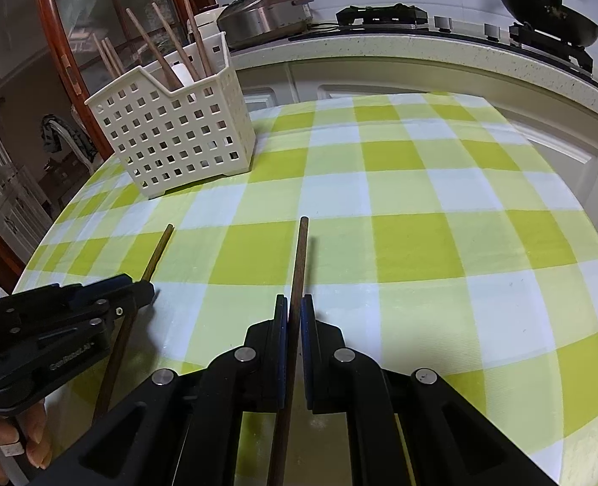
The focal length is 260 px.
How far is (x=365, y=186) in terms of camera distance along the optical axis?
0.21m

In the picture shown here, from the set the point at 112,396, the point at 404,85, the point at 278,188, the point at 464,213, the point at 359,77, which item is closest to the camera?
the point at 112,396

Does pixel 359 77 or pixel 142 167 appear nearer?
pixel 142 167

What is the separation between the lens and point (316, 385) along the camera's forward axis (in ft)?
0.23

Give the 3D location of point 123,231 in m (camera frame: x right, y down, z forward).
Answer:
(-0.200, -0.012, 0.250)

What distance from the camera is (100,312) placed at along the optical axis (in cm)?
11.0

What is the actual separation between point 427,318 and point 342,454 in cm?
8.3

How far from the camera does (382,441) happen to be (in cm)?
4.5

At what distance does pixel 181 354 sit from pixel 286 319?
3.42 inches

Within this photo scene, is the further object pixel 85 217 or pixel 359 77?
pixel 359 77

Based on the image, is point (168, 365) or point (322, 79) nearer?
point (168, 365)

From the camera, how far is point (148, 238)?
0.23m

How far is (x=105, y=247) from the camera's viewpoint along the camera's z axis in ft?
0.79

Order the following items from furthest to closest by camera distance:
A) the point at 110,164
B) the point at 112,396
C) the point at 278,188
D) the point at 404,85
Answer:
the point at 110,164 → the point at 404,85 → the point at 278,188 → the point at 112,396

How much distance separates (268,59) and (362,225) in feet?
1.63

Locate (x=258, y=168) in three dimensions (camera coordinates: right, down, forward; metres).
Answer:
(-0.043, -0.077, 0.264)

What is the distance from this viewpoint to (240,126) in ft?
0.79

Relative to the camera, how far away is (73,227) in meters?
0.31

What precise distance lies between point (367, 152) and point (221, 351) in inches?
8.54

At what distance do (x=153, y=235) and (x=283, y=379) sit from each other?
214 mm

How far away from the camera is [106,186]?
374 mm

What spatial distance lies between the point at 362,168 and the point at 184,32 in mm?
1459

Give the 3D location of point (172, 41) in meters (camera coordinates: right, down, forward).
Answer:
(-0.140, -0.226, 0.203)
